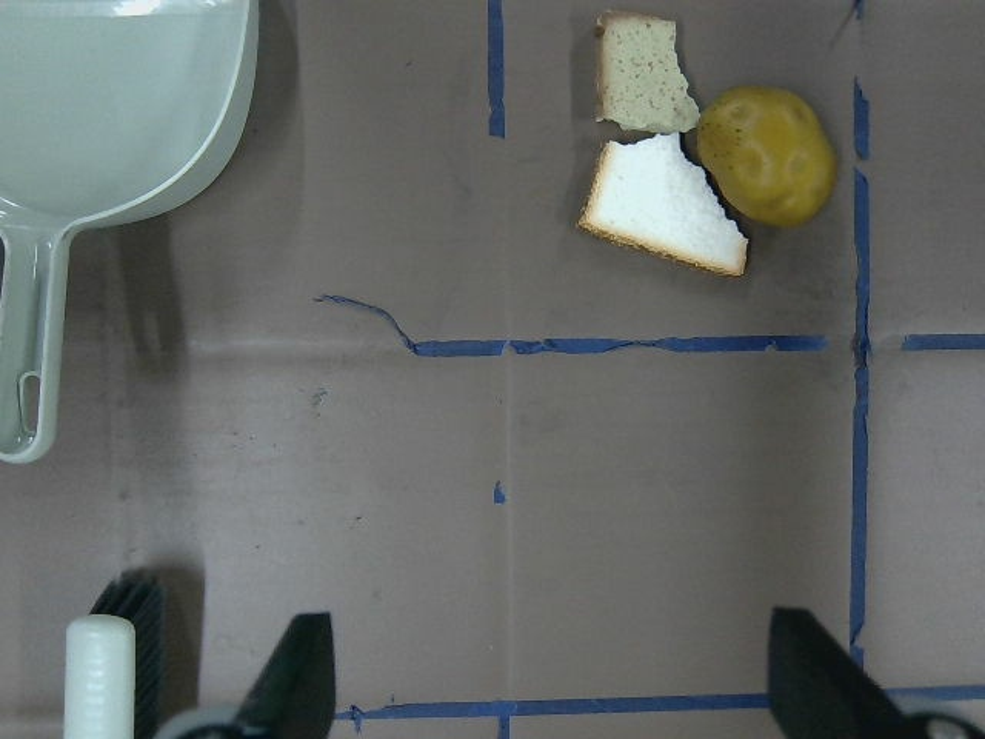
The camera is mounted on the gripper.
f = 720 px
Query: How far do I shift left or right to line up with the white bread slice at (654, 203)?
(a) 8.6 centimeters right
(b) 8.6 centimeters left
Result: (a)
Query: How far do I shift left or right to line up with the dustpan at (125, 93)?
(a) 24.6 centimeters left
(b) 24.6 centimeters right
Result: (a)
Query: If the hand keeps moving straight where it points, how far until the fingertips are level with the dustpan at (125, 93)?
(a) 31.1 centimeters
(b) 53.4 centimeters
Result: (a)
Query: How far does the TCP still need to travel forward to reach the level of the white bread slice at (654, 203)?
(a) 13.9 centimeters
(b) 20.5 centimeters
(c) 30.3 centimeters
Result: (c)
Query: How far is the white bread slice at (654, 203) displaced vertically from the end effector's aim, in the end effector frame?
(a) 12.8 centimeters up
(b) 12.8 centimeters down
Result: (a)
